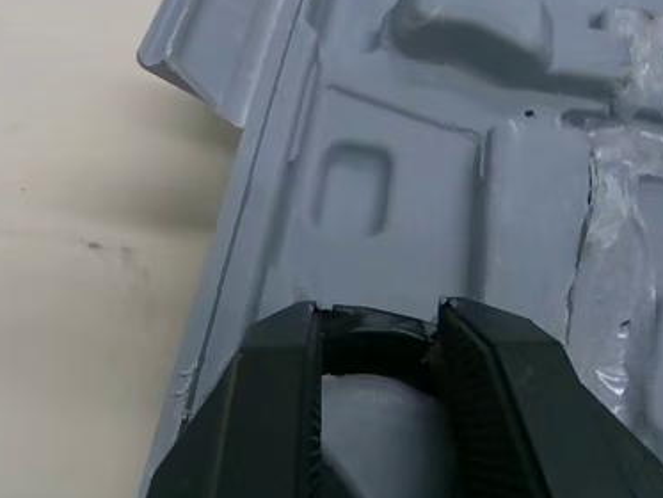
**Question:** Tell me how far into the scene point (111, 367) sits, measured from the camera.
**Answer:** 0.117 m

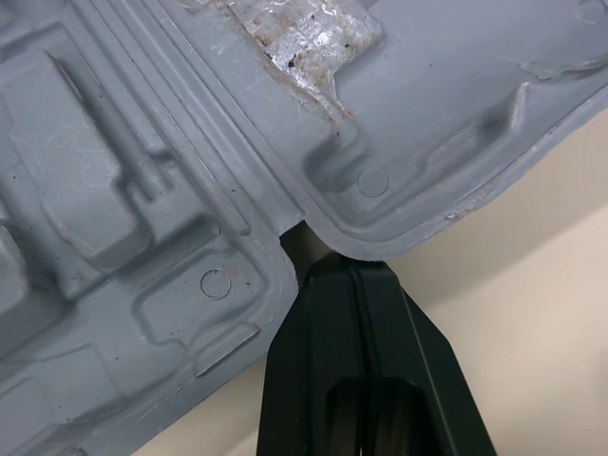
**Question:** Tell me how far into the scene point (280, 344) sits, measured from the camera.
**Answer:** 0.066 m

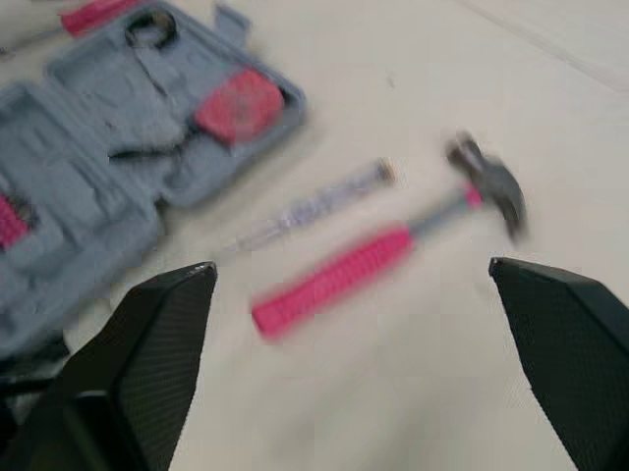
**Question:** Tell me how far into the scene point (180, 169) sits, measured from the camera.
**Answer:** 0.268 m

